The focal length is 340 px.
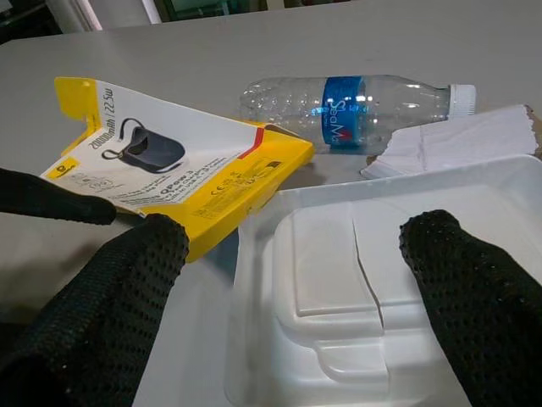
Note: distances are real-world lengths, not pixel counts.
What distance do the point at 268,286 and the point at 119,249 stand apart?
9.7 cm

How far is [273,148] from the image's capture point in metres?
0.20

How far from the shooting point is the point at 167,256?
8.7cm

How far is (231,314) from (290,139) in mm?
102

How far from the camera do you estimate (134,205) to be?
18.0 centimetres

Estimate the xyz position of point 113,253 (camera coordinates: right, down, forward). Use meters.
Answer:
(-0.034, 0.012, 0.073)

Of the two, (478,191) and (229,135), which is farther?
(229,135)

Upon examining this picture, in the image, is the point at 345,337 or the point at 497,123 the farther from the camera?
the point at 497,123

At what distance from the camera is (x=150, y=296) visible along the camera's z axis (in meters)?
0.08

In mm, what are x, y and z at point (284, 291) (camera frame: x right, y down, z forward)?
(5, 36, 133)

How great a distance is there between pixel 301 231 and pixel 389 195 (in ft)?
0.15

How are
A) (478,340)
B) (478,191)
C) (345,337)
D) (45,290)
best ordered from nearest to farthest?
(478,340)
(345,337)
(478,191)
(45,290)

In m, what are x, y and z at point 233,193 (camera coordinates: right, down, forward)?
(-0.019, -0.003, 0.168)

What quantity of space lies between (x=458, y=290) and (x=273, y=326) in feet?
0.29

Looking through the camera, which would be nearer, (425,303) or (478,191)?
(425,303)

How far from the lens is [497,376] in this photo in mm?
65

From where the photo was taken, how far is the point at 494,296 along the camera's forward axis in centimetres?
6.5

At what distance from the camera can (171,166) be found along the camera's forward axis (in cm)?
21.7

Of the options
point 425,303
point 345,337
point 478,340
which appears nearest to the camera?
point 478,340

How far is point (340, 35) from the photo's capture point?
36.1cm

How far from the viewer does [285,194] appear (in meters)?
0.17

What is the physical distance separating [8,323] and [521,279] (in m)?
0.24

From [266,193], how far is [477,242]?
0.11 metres
